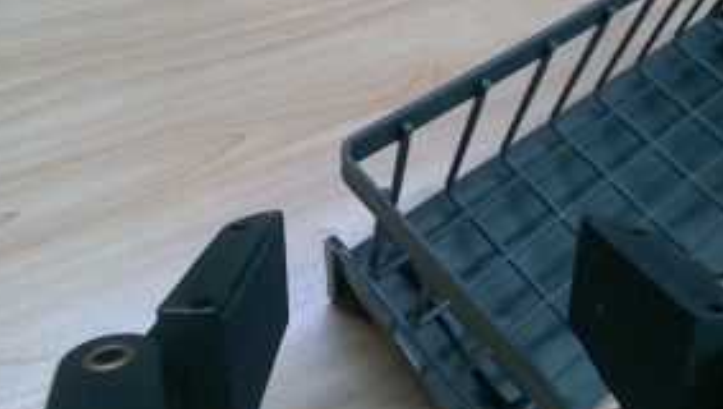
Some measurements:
Prompt: Is point (x=54, y=297) nearer than 30 centimeters to the camera or not? (yes/no)
Response: yes

Prompt: Is point (x=31, y=387) at less than 39 centimeters from the camera? (yes/no)
Response: yes

Prompt: Between point (x=180, y=116) and point (x=113, y=313), what's the distance? Use a full sentence.
Response: The distance separating point (x=180, y=116) and point (x=113, y=313) is roughly 9.6 centimeters.

Prompt: If I'm looking through this camera, how far away is point (x=113, y=313)? Use a full sentence.
Response: Measured from the camera, point (x=113, y=313) is 21.3 centimeters away.

